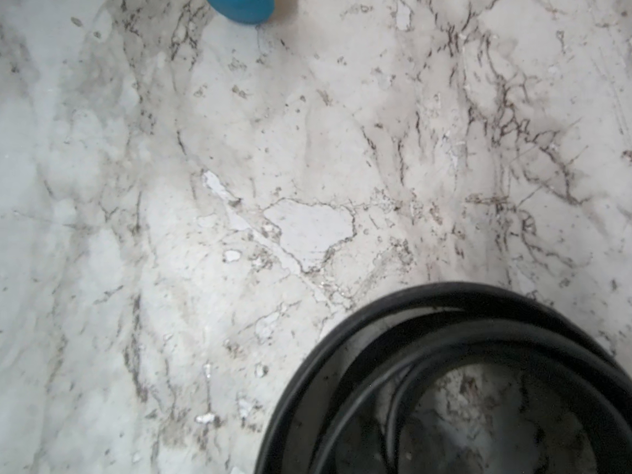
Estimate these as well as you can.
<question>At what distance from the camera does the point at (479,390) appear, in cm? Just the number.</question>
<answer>11.5</answer>
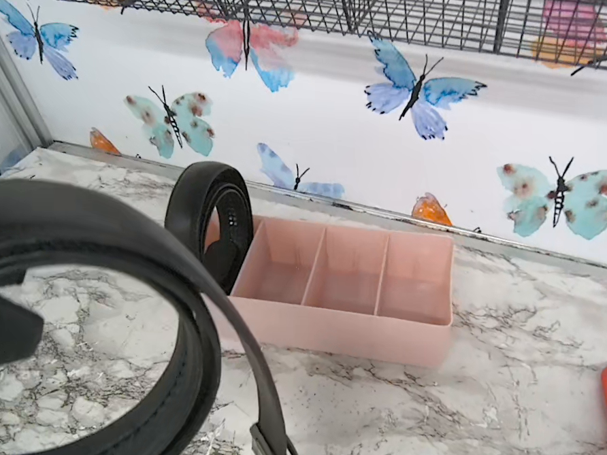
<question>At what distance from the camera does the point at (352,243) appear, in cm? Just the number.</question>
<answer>51.4</answer>
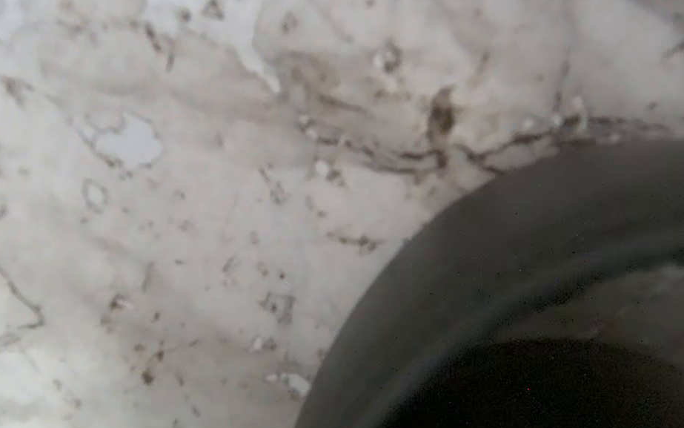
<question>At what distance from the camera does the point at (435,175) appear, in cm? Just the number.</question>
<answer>7.6</answer>
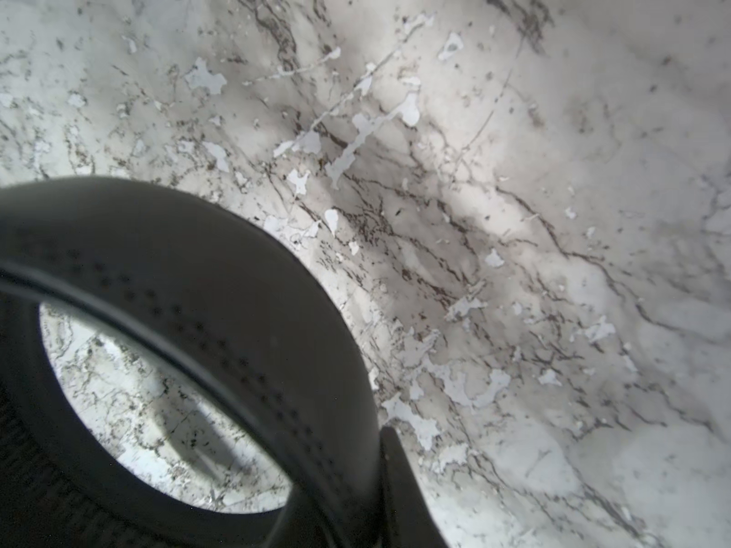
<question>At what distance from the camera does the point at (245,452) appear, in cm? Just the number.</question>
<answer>13.8</answer>
